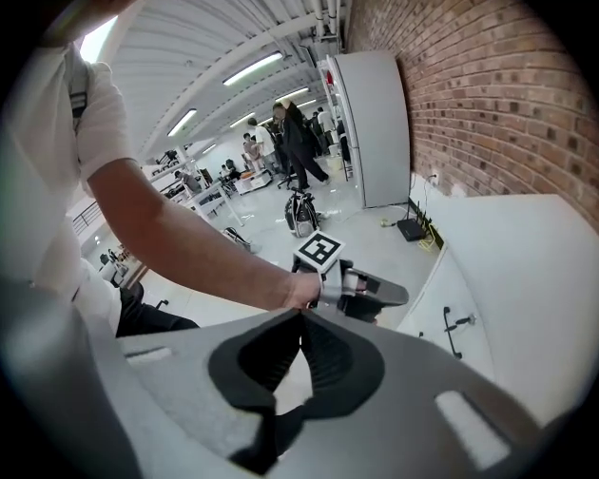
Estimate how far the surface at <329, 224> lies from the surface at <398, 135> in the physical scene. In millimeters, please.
I get 1154 mm.
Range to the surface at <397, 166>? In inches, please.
It's 46.5 in away.
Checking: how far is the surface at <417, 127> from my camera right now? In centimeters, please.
85.0 cm from the camera.
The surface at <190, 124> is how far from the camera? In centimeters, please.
Maybe 360.0 cm.
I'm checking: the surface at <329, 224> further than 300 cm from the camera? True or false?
False.
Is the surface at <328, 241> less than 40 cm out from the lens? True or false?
True.
